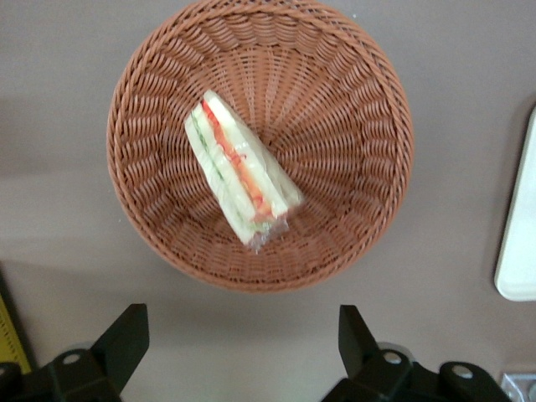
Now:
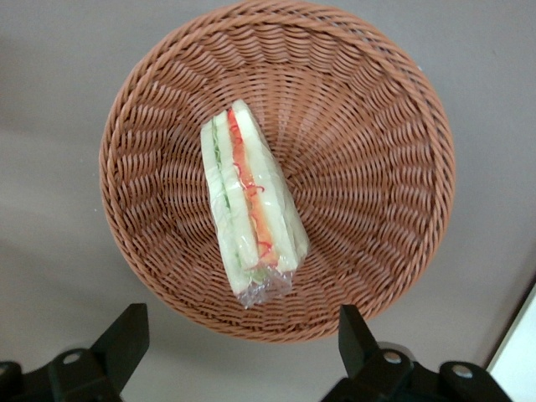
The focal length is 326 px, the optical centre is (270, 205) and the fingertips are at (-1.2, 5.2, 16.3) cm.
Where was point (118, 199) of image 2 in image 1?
[135, 202]
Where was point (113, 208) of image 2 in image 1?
[133, 211]
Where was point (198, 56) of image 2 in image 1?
[163, 64]
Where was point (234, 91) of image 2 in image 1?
[202, 84]
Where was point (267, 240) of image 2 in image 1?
[258, 194]
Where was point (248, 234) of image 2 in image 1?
[241, 194]
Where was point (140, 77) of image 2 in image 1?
[122, 95]
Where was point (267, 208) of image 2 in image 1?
[252, 169]
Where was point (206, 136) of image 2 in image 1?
[190, 128]
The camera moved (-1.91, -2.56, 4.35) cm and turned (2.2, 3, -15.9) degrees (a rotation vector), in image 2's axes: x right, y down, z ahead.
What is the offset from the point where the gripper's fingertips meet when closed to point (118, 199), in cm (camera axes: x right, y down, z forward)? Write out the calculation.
Match in image 1: (135, 202)
Lens distortion: small
Without the rotation = (135, 202) rotated by (-2.2, -3, 15.9) degrees = (119, 174)
Disparity in y = 174 − 199 = -25 px
Pixels from centre = 174 − 205 = -31 px
Depth = (focal length × move down − pixels from centre × move ahead) ÷ disparity = (326 × (-2.56) − (-31) × 4.35) ÷ (-25) = (-834.56 − (-134.85)) ÷ (-25) = -699.71 ÷ (-25) = 28.0 cm
Right of the camera = (x − centre x) × depth ÷ focal length = (118 − 270) × 28.0 ÷ 326 = -13.1 cm
Down from the camera = (y − centre y) × depth ÷ focal length = (199 − 205) × 28.0 ÷ 326 = -0.5 cm
Offset = (right, down, depth) − fingertips = (-13.1, -0.5, 28.0) − (-1.2, 5.2, 16.3) = (-11.9, -5.7, 11.7) cm
Between the fingers? no
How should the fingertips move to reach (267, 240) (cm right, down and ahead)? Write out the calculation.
Match in image 1: (258, 194)
Lens distortion: small
Without the rotation = (258, 194) rotated by (-2.2, -3, 15.9) degrees = (243, 201)
Disparity in y = 201 − 240 = -39 px
Pixels from centre = 201 − 205 = -4 px
Depth = (focal length × move down − pixels from centre × move ahead) ÷ disparity = (326 × (-2.56) − (-4) × 4.35) ÷ (-39) = (-834.56 − (-17.4)) ÷ (-39) = -817.16 ÷ (-39) = 21.0 cm
Right of the camera = (x − centre x) × depth ÷ focal length = (267 − 270) × 21.0 ÷ 326 = -0.2 cm
Down from the camera = (y − centre y) × depth ÷ focal length = (240 − 205) × 21.0 ÷ 326 = 2.3 cm
Offset = (right, down, depth) − fingertips = (-0.2, 2.3, 21.0) − (-1.2, 5.2, 16.3) = (1.0, -2.9, 4.7) cm
Between the fingers? no
